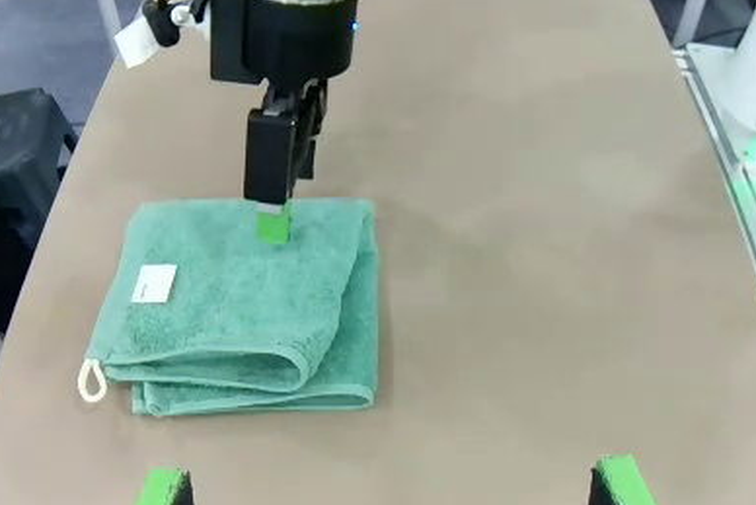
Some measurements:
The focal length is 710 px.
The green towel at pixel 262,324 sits 47.7 cm from the camera.
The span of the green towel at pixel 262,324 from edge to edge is 20.4 cm.
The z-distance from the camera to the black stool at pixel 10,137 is 129.6 cm.
